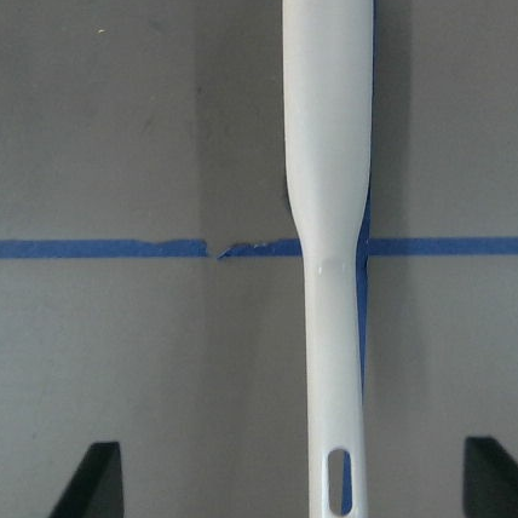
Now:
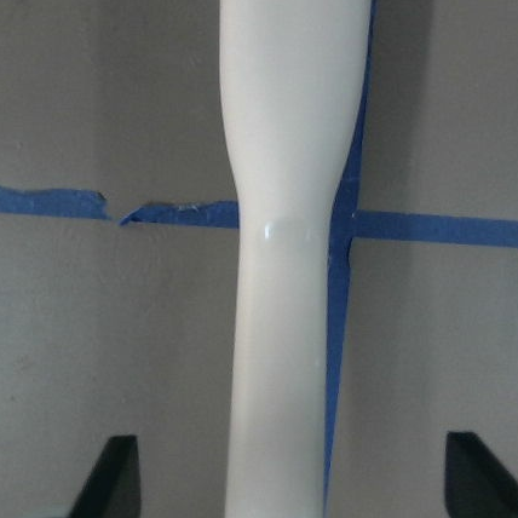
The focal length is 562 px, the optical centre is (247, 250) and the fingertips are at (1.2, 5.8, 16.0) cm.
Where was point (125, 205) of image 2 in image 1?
[220, 246]
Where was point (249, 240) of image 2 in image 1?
[309, 275]
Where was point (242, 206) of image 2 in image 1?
[304, 252]
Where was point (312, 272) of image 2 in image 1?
[346, 292]
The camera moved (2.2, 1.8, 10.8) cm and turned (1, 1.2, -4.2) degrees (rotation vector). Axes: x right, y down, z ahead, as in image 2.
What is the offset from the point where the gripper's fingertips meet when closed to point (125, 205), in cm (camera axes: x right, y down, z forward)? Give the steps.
In image 1: (220, 246)
Lens distortion: small
Without the rotation = (220, 246) rotated by (-1, -1.2, 4.2) degrees = (208, 253)
Shift in x = 208 − 125 = 83 px
Pixels from centre = 208 − 247 = -39 px
Depth = (focal length × move right − pixels from centre × move ahead) ÷ shift = (562 × 2.2 − (-39) × 10.8) ÷ 83 = (1236.4 − (-421.2)) ÷ 83 = 1657.6 ÷ 83 = 20.0 cm
Right of the camera = (x − centre x) × depth ÷ focal length = (125 − 247) × 20.0 ÷ 562 = -4.3 cm
Down from the camera = (y − centre y) × depth ÷ focal length = (205 − 250) × 20.0 ÷ 562 = -1.6 cm
From the fingertips = (right, down, depth) − fingertips = (-4.3, -1.6, 20.0) − (1.2, 5.8, 16.0) = (-5.5, -7.4, 4.0) cm
Between the fingers? no
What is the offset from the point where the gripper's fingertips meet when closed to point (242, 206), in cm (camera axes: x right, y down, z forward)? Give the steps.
In image 1: (304, 252)
Lens distortion: small
Without the rotation = (304, 252) rotated by (-1, -1.2, 4.2) degrees = (291, 266)
Shift in y = 266 − 206 = 60 px
Pixels from centre = 266 − 250 = 16 px
Depth = (focal length × move down − pixels from centre × move ahead) ÷ shift = (562 × 1.8 − 16 × 10.8) ÷ 60 = (1011.6 − 172.8) ÷ 60 = 838.8 ÷ 60 = 14.0 cm
Right of the camera = (x − centre x) × depth ÷ focal length = (242 − 247) × 14.0 ÷ 562 = -0.1 cm
Down from the camera = (y − centre y) × depth ÷ focal length = (206 − 250) × 14.0 ÷ 562 = -1.1 cm
From the fingertips = (right, down, depth) − fingertips = (-0.1, -1.1, 14.0) − (1.2, 5.8, 16.0) = (-1.3, -6.9, -2.0) cm
Between the fingers? no
